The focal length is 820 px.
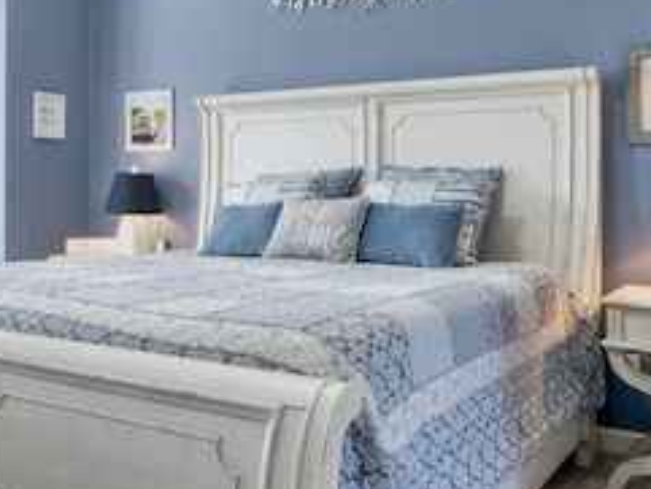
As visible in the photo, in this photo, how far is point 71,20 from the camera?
4827 millimetres

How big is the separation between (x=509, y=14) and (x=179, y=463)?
282 cm

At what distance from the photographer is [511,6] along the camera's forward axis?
3.75 metres

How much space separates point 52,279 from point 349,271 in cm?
105

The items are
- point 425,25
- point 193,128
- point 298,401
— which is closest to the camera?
point 298,401

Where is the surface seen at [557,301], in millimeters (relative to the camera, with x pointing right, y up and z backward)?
(849, -202, -3205)

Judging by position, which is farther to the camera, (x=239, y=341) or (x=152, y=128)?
(x=152, y=128)

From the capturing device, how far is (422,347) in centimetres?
202

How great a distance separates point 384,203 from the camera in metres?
3.42

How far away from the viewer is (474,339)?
2345 mm

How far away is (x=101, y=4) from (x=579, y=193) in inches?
122

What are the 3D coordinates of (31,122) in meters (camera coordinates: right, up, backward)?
(-1.72, 0.71, -4.61)

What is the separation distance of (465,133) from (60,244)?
256 cm

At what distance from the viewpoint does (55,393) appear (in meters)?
1.80

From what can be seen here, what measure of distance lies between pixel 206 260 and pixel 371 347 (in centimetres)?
163

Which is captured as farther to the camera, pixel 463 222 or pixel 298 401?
pixel 463 222

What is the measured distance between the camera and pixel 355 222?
3.35 meters

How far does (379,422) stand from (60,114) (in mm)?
3724

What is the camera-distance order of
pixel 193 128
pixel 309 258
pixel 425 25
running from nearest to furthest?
pixel 309 258
pixel 425 25
pixel 193 128

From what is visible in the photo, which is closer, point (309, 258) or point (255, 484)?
point (255, 484)

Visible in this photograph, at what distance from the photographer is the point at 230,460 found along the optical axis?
1.55 meters

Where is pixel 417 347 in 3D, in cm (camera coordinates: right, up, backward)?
(21, -24, -199)

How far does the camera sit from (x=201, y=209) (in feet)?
14.8
